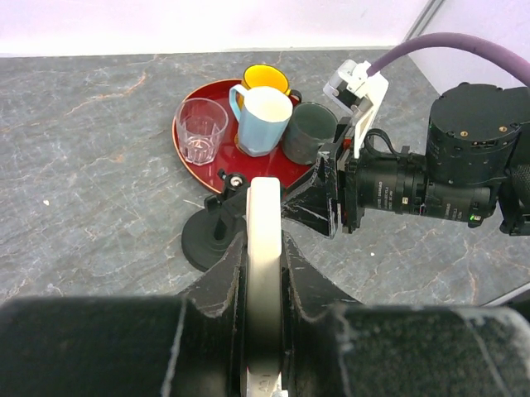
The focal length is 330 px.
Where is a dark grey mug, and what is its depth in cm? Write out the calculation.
Location: (311, 126)
Opposite edges: (297, 163), (321, 105)
Size in pixels = sqrt((321 - 297)^2 + (163 - 105)^2) = 63 px
Physical size ≈ 11.7 cm
Depth = focal length * physical size / size in pixels = 330 * 11.7 / 63 = 61.3 cm
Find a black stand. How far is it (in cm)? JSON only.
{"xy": [209, 231], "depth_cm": 50.5}
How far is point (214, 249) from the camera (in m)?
0.492
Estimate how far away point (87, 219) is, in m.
0.483
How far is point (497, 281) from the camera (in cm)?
61.8
